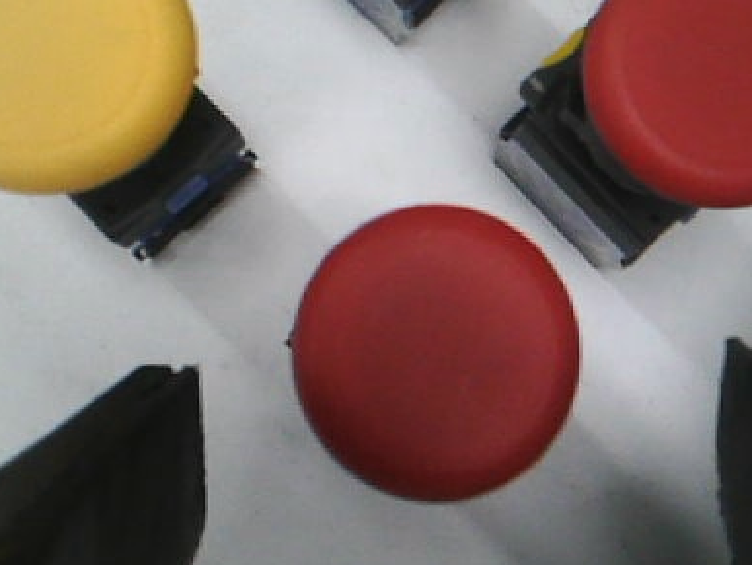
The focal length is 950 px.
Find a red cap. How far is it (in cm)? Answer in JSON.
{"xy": [433, 332], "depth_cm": 12.4}
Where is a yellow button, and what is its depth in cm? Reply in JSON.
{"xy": [43, 45], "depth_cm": 12.4}
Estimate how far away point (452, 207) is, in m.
0.13
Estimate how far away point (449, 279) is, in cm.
12.6
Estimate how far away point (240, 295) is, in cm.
19.7
